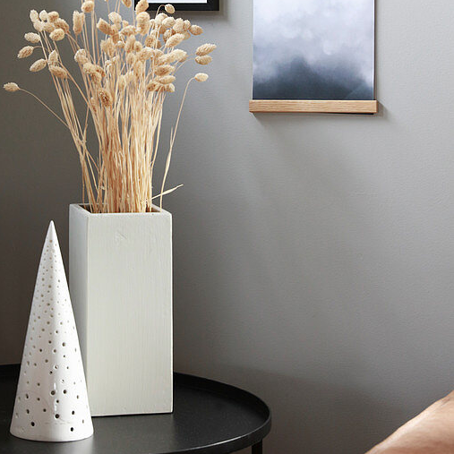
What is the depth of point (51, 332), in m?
1.734
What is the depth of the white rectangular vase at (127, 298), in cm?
186.7
